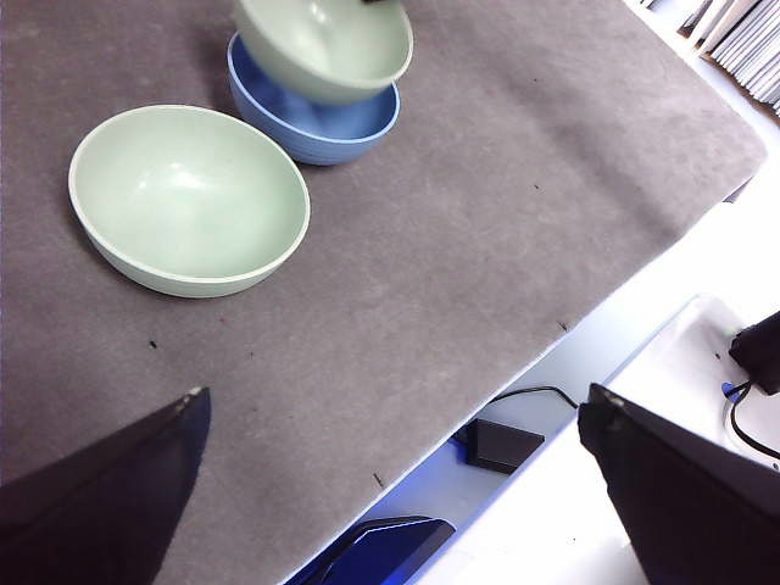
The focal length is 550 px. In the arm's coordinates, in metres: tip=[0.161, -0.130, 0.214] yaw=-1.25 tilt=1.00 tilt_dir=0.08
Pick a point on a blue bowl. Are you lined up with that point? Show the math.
Blue bowl: pixel (349, 121)
Spot straight below the gripper: (260, 556)
Gap right in the picture ~ 0.027 m
Gap up in the picture ~ 0.349 m
Picture right, in the arm's axes = (cos(yaw), sin(yaw)) = (cos(-1.25), sin(-1.25)) = (0.315, -0.949)
Picture up, in the arm's axes = (-sin(yaw), cos(yaw)) = (0.949, 0.315)
Move = gap right * picture right + gap up * picture up = 0.027 * (0.315, -0.949) + 0.349 * (0.949, 0.315) = (0.340, 0.084) m
New position = tip + move = (0.161, -0.130) + (0.340, 0.084) = (0.501, -0.046) m
Length of the move = sqrt(0.340**2 + 0.084**2) = 0.350 m
Lined up (within 0.02 m)? 0.350 >= 0.02, so no
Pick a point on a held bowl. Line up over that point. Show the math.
Held bowl: pixel (323, 43)
Spot straight below the gripper: (260, 556)
Gap right in the picture ~ -0.007 m, after correcting for the viewing angle (in raw pixels, the point is right of the landing spot)
Gap up in the picture ~ 0.397 m
Picture right, in the arm's axes = (cos(yaw), sin(yaw)) = (cos(-1.25), sin(-1.25)) = (0.315, -0.949)
Picture up, in the arm's axes = (-sin(yaw), cos(yaw)) = (0.949, 0.315)
Move = gap right * picture right + gap up * picture up = -0.007 * (0.315, -0.949) + 0.397 * (0.949, 0.315) = (0.375, 0.132) m
New position = tip + move = (0.161, -0.130) + (0.375, 0.132) = (0.536, 0.002) m
Length of the move = sqrt(0.375**2 + 0.132**2) = 0.398 m
Lined up before the move (within 0.02 m)? 0.398 >= 0.02, so no
